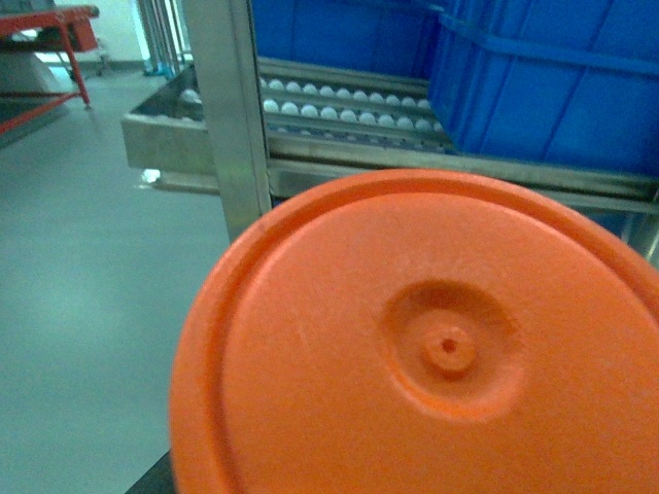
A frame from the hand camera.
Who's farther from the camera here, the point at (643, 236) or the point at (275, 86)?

point at (275, 86)

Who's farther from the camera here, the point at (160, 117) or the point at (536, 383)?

point at (160, 117)

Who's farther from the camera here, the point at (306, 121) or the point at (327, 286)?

point at (306, 121)

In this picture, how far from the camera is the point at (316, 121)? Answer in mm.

749

